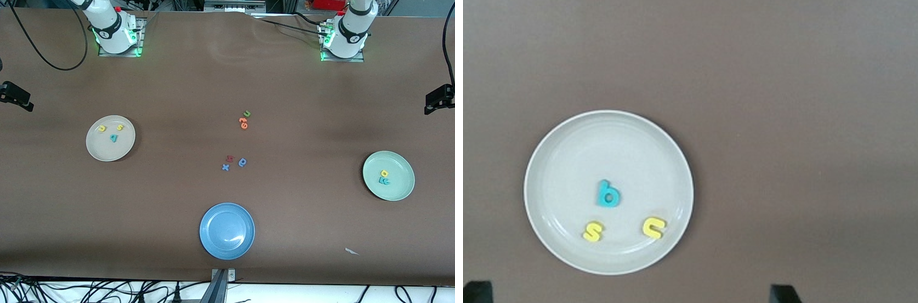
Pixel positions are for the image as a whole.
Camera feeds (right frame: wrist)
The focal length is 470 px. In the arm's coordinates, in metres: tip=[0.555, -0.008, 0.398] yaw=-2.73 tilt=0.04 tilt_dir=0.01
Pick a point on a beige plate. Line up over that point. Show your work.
Beige plate: at (554, 221)
Where the gripper would land: (666, 142)
Gap right in the picture: about -0.137 m
Gap up in the picture: about -0.097 m
Picture right, in the arm's axes = (cos(yaw), sin(yaw)) = (cos(-2.73), sin(-2.73)) = (-0.916, -0.400)
Picture up, in the arm's axes = (-sin(yaw), cos(yaw)) = (0.400, -0.916)
Move = gap right * picture right + gap up * picture up = -0.137 * (-0.916, -0.400) + (-0.097) * (0.400, -0.916) = (0.087, 0.144) m
Goal = tip + move = (0.555, -0.008) + (0.087, 0.144) = (0.642, 0.136) m
Length of the move = sqrt(0.087^2 + 0.144^2) = 0.168 m
Lined up before moving (within 0.02 m)? 0.168 >= 0.02, so no
